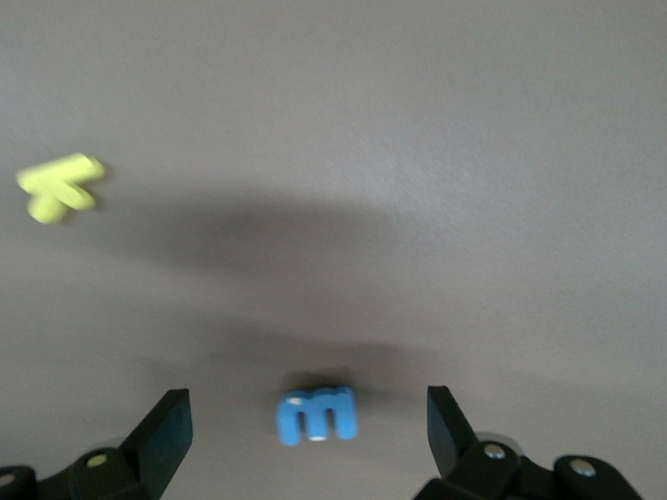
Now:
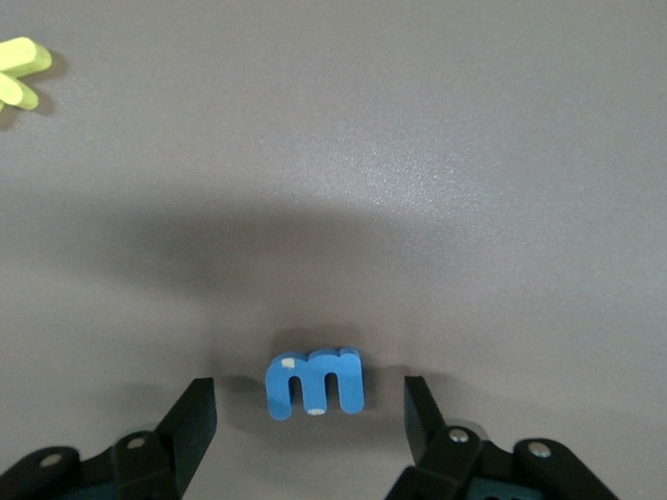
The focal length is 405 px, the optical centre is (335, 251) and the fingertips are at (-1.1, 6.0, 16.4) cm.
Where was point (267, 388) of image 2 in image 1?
[277, 420]
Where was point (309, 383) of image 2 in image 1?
[312, 417]
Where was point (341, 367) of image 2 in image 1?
[337, 403]
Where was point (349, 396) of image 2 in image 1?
[345, 425]
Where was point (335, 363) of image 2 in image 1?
[332, 400]
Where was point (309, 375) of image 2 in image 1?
[311, 411]
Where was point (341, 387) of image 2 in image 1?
[337, 419]
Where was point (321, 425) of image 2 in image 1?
[324, 449]
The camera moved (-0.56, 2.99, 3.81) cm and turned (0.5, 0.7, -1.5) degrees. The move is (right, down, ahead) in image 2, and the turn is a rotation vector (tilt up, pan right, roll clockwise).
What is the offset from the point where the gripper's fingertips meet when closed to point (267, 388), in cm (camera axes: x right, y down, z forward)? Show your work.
In image 1: (277, 420)
Lens distortion: small
Without the rotation = (277, 420) rotated by (-0.5, -0.7, 1.5) degrees = (267, 423)
Parallax in y = 423 − 388 = 35 px
Pixels from centre = 423 − 251 = 172 px
Depth = (focal length × move down − pixels from centre × move ahead) / parallax = (405 × 2.99 − 172 × 3.81) / 35 = (1210.95 − 655.32) / 35 = 555.63 / 35 = 15.9 cm
Right of the camera = (x − centre x) × depth / focal length = (267 − 335) × 15.9 / 405 = -2.7 cm
Down from the camera = (y − centre y) × depth / focal length = (388 − 251) × 15.9 / 405 = 5.4 cm
Offset = (right, down, depth) − fingertips = (-2.7, 5.4, 15.9) − (-1.1, 6.0, 16.4) = (-1.6, -0.6, -0.5) cm
Is that point where the fingertips would close? yes
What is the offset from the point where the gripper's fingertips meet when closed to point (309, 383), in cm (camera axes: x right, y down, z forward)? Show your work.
In image 1: (312, 417)
Lens distortion: small
Without the rotation = (312, 417) rotated by (-0.5, -0.7, 1.5) degrees = (303, 421)
Parallax in y = 421 − 383 = 38 px
Pixels from centre = 421 − 251 = 170 px
Depth = (focal length × move down − pixels from centre × move ahead) / parallax = (405 × 2.99 − 170 × 3.81) / 38 = (1210.95 − 647.7) / 38 = 563.25 / 38 = 14.8 cm
Right of the camera = (x − centre x) × depth / focal length = (309 − 335) × 14.8 / 405 = -1.0 cm
Down from the camera = (y − centre y) × depth / focal length = (383 − 251) × 14.8 / 405 = 4.8 cm
Offset = (right, down, depth) − fingertips = (-1.0, 4.8, 14.8) − (-1.1, 6.0, 16.4) = (0.1, -1.2, -1.6) cm
Is that point where the fingertips would close? maybe
